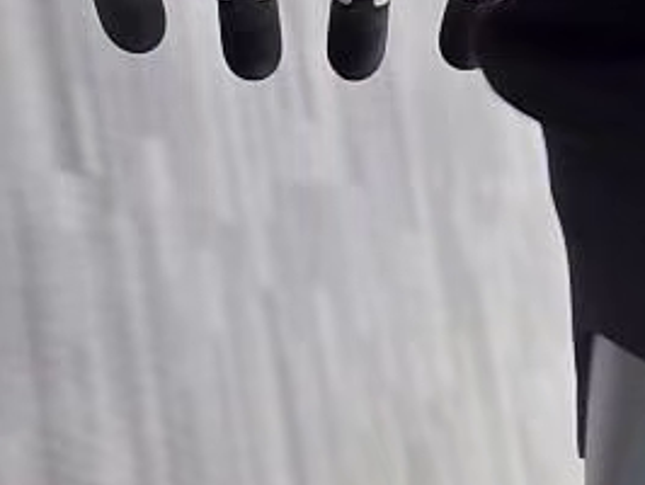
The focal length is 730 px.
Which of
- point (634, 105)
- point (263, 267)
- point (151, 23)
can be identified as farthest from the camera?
point (263, 267)

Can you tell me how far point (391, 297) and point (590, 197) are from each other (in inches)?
46.04

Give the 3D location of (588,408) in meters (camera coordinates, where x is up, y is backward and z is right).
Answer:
(-0.022, -0.099, 0.036)

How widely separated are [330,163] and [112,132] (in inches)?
15.62

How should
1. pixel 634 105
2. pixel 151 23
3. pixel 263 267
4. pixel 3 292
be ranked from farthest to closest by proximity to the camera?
1. pixel 263 267
2. pixel 3 292
3. pixel 151 23
4. pixel 634 105

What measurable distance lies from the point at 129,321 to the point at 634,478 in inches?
30.19

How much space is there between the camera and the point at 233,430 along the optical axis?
3.058ft

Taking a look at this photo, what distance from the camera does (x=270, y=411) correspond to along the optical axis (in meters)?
0.982

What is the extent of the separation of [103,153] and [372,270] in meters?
0.514

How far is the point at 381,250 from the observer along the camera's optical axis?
1229 millimetres

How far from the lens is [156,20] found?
174 millimetres

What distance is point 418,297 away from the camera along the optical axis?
130.4cm

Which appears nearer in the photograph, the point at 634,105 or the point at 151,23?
the point at 634,105

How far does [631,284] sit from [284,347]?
0.956m

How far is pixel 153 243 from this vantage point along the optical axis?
0.871m

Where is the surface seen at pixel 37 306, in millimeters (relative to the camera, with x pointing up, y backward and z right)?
(-59, -752, -273)

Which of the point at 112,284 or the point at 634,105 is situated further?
the point at 112,284

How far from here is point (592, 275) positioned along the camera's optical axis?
0.251ft

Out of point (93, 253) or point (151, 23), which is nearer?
point (151, 23)

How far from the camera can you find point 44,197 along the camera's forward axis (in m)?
0.768

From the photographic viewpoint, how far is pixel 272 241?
1022 millimetres

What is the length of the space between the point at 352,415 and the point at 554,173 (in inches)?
42.05

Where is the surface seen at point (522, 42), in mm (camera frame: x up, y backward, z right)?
(17, -61, 17)
